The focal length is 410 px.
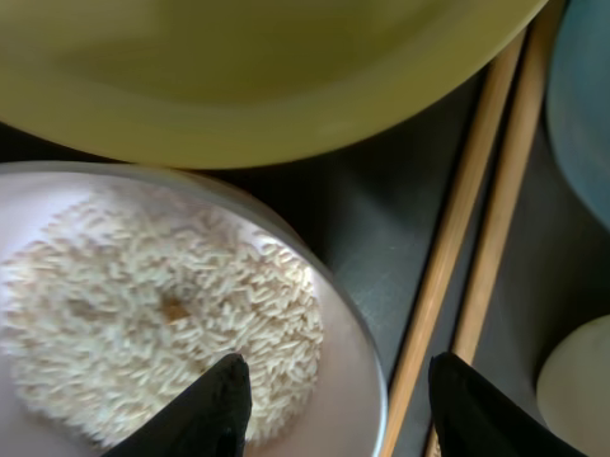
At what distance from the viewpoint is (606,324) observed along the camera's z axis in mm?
135

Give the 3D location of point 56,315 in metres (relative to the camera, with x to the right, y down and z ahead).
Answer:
(-0.070, 0.025, 0.122)

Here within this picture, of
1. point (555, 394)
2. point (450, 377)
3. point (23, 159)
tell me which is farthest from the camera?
point (555, 394)

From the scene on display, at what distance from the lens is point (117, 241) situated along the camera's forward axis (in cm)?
11.9

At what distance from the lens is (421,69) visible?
0.317 feet

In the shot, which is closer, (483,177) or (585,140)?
(585,140)

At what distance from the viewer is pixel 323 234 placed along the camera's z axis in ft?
0.415

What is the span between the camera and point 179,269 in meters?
0.121

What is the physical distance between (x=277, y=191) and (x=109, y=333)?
0.206 ft

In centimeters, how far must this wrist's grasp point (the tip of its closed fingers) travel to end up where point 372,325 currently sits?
4.8

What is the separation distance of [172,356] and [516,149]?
4.58 inches

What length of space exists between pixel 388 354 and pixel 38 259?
0.112 metres

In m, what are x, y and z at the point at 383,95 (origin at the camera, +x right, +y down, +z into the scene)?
(0.019, -0.032, 0.099)

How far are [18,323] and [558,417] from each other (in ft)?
0.571

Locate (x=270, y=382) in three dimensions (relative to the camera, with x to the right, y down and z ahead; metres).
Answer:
(-0.011, 0.049, 0.132)

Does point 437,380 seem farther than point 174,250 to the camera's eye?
No

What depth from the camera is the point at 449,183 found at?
122 millimetres

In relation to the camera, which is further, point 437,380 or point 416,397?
point 416,397

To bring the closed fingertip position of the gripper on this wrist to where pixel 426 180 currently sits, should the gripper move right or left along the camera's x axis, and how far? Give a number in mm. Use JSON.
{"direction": "right", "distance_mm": 30}

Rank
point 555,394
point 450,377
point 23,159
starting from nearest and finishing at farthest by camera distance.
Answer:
point 450,377, point 23,159, point 555,394

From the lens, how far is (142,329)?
12.2 centimetres

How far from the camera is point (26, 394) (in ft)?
0.418

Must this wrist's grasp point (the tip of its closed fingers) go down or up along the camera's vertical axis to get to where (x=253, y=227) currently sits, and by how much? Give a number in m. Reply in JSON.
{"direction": "up", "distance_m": 0.034}

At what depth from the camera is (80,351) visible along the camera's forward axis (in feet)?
0.403

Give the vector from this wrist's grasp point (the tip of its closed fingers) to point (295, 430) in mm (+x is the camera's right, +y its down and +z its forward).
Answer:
(-9, 33, 42)

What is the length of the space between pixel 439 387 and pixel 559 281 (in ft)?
0.253

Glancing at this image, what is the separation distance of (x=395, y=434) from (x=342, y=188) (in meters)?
0.100
